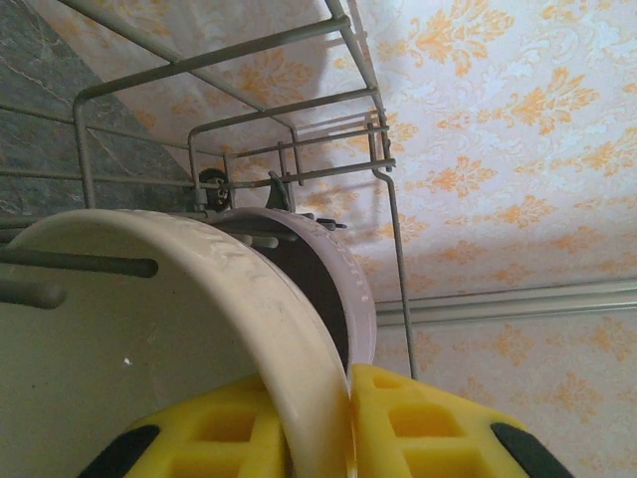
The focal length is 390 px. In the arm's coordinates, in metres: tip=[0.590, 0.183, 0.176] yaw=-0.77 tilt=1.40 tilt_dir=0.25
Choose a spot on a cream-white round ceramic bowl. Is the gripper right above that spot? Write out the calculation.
Cream-white round ceramic bowl: pixel (131, 346)
Going straight down, the gripper lands at: (35, 400)
Gap right in the picture ≈ 0.014 m
Gap up in the picture ≈ 0.019 m
Picture right, in the arm's axes = (cos(yaw), sin(yaw)) = (cos(-0.77), sin(-0.77)) = (0.718, -0.696)
Picture up, in the arm's axes = (-sin(yaw), cos(yaw)) = (0.696, 0.718)
Move = gap right × picture right + gap up × picture up = 0.014 × (0.718, -0.696) + 0.019 × (0.696, 0.718) = (0.023, 0.004) m
Goal = tip + move = (0.590, 0.183) + (0.023, 0.004) = (0.613, 0.187) m
Length of the move = √(0.023² + 0.004²) = 0.023 m
Lined up (within 0.02 m)? 0.023 ≥ 0.02, so no
